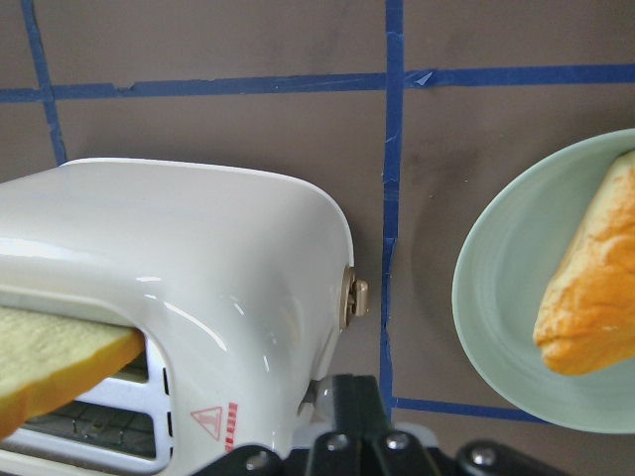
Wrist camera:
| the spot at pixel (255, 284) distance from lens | 0.183 m |
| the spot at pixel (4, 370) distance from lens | 0.147 m |
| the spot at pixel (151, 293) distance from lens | 0.170 m |
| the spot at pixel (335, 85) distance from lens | 0.284 m |
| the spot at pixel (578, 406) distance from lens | 0.311 m |
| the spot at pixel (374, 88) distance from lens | 0.280 m |
